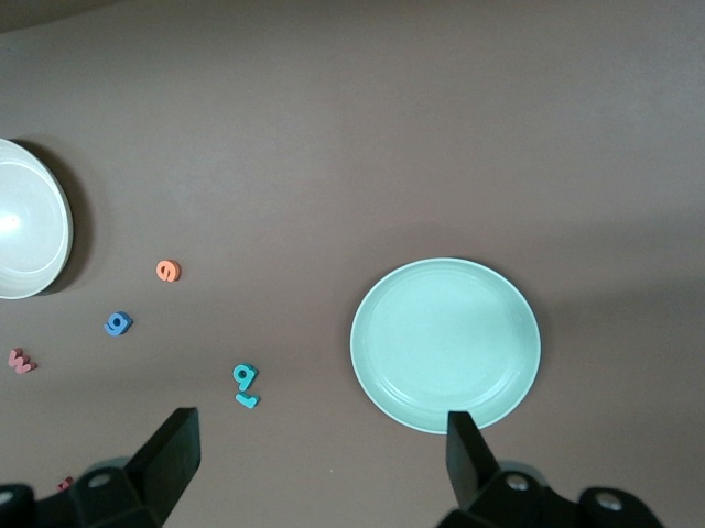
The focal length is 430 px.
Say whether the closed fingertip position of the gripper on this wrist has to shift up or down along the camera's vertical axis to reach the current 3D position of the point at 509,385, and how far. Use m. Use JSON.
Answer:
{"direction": "down", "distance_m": 0.070}

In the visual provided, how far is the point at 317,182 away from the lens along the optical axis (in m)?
0.466

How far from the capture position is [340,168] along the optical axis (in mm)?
460

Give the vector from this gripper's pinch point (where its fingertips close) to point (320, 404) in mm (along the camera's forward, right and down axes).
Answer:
(352, -32, 108)

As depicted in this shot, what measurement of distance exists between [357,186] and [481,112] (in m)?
0.146

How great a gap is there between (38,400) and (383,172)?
0.574 meters

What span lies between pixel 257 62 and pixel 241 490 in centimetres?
52.9

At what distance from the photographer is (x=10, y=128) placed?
0.521 m

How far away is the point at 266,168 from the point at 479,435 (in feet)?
1.325

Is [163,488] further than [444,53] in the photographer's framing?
No

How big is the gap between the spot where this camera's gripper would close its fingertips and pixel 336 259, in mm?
322

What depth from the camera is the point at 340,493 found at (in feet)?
1.753

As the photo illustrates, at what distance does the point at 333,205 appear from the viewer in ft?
1.536

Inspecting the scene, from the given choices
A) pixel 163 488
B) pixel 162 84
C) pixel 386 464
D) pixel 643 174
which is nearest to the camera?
pixel 163 488

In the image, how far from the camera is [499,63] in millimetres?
414

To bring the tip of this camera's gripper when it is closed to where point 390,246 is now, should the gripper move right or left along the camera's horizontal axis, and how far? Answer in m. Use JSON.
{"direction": "right", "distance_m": 0.049}

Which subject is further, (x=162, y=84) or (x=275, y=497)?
(x=275, y=497)

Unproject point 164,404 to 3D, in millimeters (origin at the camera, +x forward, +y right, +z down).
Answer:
(556, -250, 182)

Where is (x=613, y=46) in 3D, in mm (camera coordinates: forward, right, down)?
(395, 241, -206)

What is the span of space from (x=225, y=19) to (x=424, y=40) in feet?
0.703

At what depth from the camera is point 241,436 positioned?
54.4 centimetres

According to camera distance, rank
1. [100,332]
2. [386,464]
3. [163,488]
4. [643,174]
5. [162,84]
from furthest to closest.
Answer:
[100,332] > [386,464] > [162,84] > [643,174] > [163,488]

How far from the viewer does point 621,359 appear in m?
0.444

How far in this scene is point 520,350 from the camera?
451 millimetres

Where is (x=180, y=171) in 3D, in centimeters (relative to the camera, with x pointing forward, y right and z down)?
(49.2, -20.3, -11.0)

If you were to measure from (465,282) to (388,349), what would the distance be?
0.115 meters

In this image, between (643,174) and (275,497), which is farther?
(275,497)
